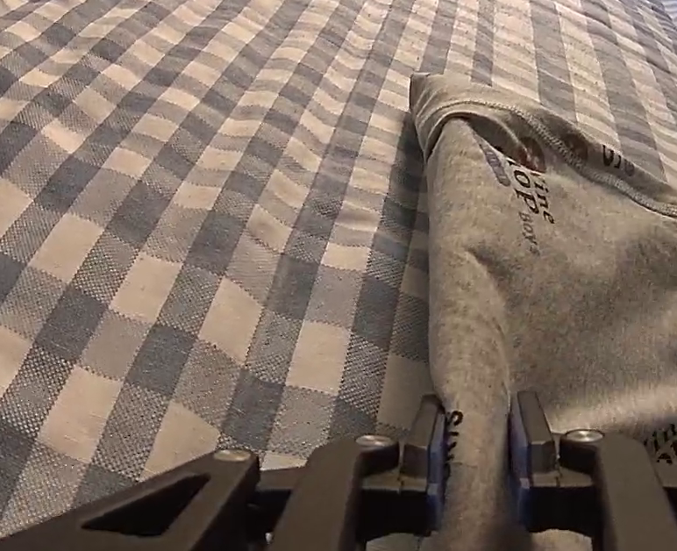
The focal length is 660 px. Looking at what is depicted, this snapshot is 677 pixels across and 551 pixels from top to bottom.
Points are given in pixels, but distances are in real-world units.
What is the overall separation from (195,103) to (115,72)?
4.0 cm

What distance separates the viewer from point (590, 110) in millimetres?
395

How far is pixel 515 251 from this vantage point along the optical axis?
19.9cm

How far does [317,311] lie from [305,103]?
0.395 feet

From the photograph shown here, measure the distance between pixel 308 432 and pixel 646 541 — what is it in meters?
0.12

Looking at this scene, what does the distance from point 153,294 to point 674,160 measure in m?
0.36

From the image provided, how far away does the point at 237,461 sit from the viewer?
9.6cm

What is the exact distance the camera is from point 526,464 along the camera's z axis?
0.351 feet

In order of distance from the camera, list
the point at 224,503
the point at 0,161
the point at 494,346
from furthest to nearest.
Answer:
the point at 0,161, the point at 494,346, the point at 224,503

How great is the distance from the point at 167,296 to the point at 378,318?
0.07m

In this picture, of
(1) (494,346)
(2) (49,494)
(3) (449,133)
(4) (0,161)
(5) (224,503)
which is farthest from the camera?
(3) (449,133)

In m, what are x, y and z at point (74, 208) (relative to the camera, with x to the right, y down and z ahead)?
(-0.091, -0.022, 0.209)

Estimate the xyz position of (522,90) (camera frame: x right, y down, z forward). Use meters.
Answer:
(0.111, -0.115, 0.382)

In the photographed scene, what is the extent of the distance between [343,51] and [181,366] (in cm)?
22.0

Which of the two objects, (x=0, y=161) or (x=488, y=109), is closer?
(x=0, y=161)

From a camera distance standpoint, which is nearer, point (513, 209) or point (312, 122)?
point (513, 209)

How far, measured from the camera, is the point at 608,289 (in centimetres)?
20.8

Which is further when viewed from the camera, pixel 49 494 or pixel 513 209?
pixel 513 209

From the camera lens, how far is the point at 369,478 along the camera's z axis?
0.329 feet

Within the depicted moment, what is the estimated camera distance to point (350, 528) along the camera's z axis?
78mm

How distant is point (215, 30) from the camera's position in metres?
0.31

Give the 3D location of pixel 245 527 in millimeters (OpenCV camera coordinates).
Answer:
(-14, 35, 87)

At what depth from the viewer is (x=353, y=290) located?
224 mm
